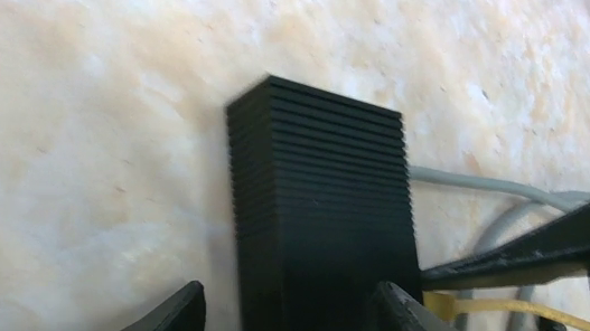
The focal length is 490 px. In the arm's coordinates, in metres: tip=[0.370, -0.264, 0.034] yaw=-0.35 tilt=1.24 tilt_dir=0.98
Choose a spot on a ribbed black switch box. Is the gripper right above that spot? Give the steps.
Ribbed black switch box: pixel (325, 240)
Spot straight below the gripper: (288, 295)
Gap right in the picture ≈ 0.010 m
Gap up in the picture ≈ 0.019 m
Picture right, in the arm's axes = (cos(yaw), sin(yaw)) = (cos(-0.35), sin(-0.35)) = (0.939, -0.343)
Picture up, in the arm's axes = (-sin(yaw), cos(yaw)) = (0.343, 0.939)
Move = gap right × picture right + gap up × picture up = 0.010 × (0.939, -0.343) + 0.019 × (0.343, 0.939) = (0.016, 0.014) m
Goal = tip + move = (0.370, -0.264) + (0.016, 0.014) = (0.386, -0.250) m
Distance to move = √(0.016² + 0.014²) = 0.021 m
Lined up (within 0.02 m)? 0.021 ≥ 0.02, so no
